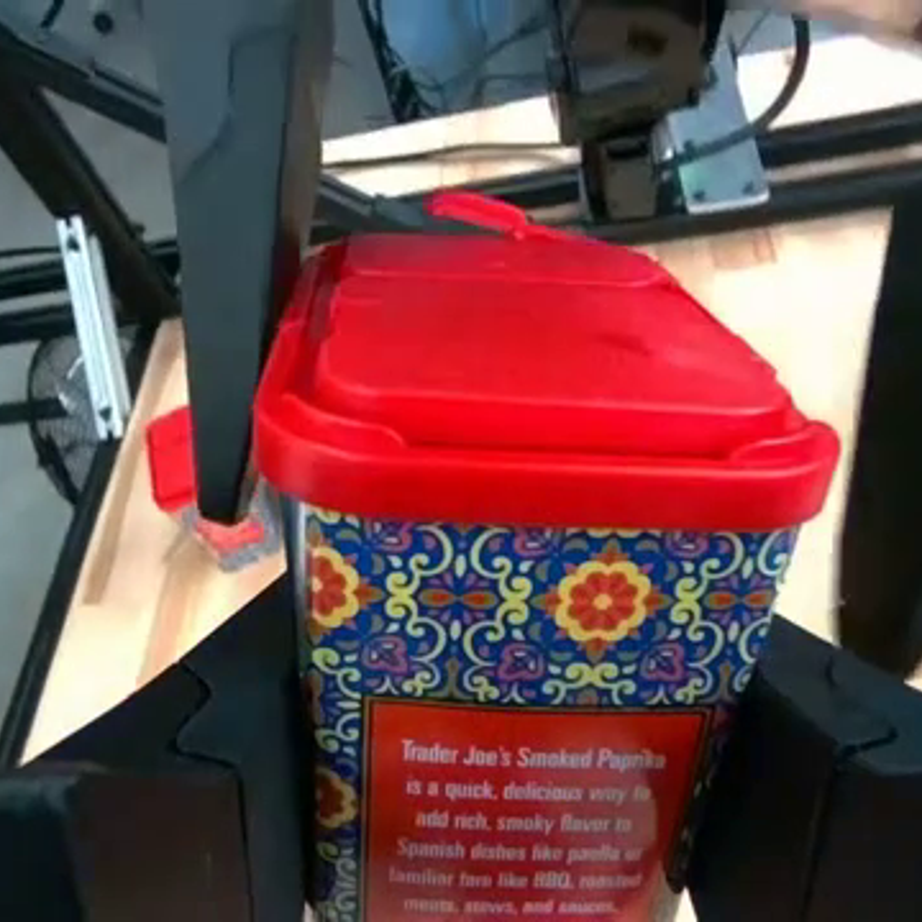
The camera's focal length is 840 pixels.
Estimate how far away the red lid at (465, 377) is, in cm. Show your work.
Actual size ~ 4.1 cm
Endpoints: (268, 372), (780, 385)
Apparent size = sqrt((780 - 268)**2 + (385 - 372)**2) = 512 px
Distance = focal length * actual size / apparent size = 840 * 4.1 / 512 = 6.7 cm
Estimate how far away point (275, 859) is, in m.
0.070
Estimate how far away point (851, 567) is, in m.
0.107
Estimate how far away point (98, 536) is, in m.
0.540
